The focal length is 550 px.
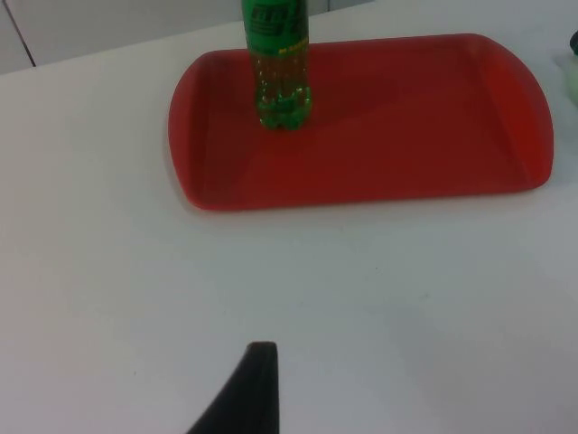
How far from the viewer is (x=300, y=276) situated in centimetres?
47.3

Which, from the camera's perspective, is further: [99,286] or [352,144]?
[352,144]

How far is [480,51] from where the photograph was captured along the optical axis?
0.648 m

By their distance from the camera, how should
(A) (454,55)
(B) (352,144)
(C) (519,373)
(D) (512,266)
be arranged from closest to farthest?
1. (C) (519,373)
2. (D) (512,266)
3. (B) (352,144)
4. (A) (454,55)

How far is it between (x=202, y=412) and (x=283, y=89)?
0.316m

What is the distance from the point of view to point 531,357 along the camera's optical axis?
0.418 m

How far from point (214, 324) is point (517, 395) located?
0.232 meters

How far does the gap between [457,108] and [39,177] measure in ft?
1.443

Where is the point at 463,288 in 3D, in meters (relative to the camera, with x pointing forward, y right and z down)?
(0.459, 0.141, 0.051)

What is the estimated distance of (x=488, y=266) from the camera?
1.550ft

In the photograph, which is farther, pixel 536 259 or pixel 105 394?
pixel 536 259

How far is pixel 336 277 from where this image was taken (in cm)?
47.1

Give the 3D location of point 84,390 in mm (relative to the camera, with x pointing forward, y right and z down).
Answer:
(416, -155, 121)

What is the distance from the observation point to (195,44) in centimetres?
70.9

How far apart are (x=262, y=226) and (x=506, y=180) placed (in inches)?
9.23

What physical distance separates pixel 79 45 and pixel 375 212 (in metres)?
0.440

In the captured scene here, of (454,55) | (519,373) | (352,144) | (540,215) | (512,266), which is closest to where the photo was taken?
(519,373)

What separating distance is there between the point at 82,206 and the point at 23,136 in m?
0.137

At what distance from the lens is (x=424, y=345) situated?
427 mm

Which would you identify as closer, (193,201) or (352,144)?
(193,201)

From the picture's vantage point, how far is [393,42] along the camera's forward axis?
2.202 feet

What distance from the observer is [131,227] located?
0.516 metres

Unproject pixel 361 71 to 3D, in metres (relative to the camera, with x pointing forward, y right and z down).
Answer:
(0.648, 0.081, -0.181)
